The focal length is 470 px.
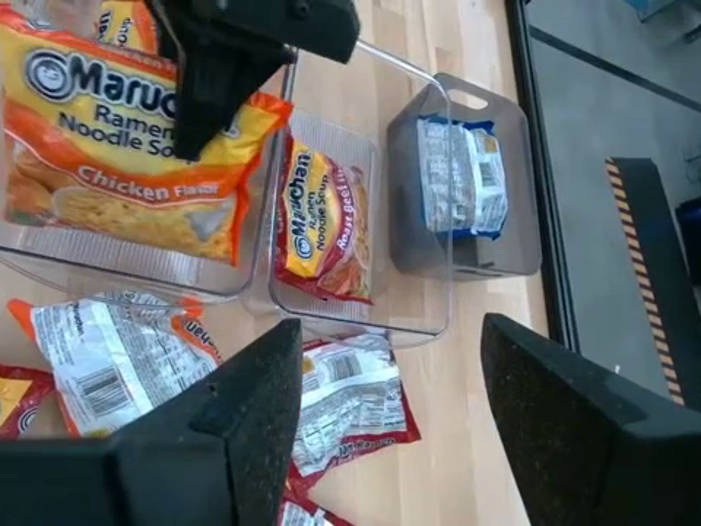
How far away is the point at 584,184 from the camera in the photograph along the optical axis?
2231mm

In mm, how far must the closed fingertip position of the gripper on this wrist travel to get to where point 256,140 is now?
170

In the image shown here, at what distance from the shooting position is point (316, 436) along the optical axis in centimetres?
37.6

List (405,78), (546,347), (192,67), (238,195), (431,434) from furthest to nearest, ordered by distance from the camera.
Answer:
(405,78) > (431,434) > (238,195) > (192,67) > (546,347)

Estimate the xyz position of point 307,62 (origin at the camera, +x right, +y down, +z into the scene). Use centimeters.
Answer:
(-4.4, -20.6, 48.6)

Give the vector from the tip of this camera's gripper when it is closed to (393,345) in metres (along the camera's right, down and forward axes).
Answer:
(0.032, 0.062, 0.355)

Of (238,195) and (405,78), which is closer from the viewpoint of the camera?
(238,195)

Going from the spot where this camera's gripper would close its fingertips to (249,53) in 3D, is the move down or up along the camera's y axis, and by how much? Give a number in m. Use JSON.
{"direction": "up", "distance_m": 0.113}

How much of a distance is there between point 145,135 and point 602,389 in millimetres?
226

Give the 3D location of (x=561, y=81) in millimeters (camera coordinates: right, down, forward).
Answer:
(1035, -893, 2321)

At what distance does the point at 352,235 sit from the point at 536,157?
13.78 inches

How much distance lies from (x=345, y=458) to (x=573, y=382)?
14.63 inches

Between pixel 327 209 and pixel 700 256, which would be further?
pixel 700 256

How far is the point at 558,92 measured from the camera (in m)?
2.28

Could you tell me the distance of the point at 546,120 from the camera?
7.178 ft

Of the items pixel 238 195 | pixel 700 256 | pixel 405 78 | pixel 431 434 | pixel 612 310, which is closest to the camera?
pixel 238 195

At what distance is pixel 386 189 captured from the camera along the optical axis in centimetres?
50.6

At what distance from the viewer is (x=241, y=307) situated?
401 millimetres

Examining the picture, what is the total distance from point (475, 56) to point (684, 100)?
3160mm

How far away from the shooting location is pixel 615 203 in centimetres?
233.8

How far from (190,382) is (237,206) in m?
0.14

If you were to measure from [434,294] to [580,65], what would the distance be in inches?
96.85

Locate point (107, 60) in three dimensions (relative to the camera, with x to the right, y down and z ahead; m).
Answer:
(-0.109, -0.091, 0.210)

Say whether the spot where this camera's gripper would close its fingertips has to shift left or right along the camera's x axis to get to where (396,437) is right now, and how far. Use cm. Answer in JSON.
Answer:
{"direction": "right", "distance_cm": 3.2}

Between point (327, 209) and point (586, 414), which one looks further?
point (327, 209)

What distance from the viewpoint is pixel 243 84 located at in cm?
22.4

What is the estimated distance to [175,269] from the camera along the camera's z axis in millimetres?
378
